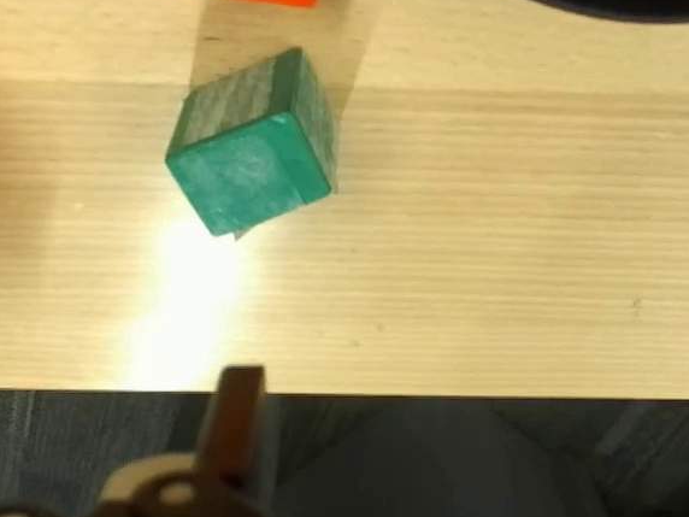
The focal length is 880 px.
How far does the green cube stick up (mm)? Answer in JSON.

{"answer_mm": 44}

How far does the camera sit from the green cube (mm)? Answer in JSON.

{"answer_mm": 222}

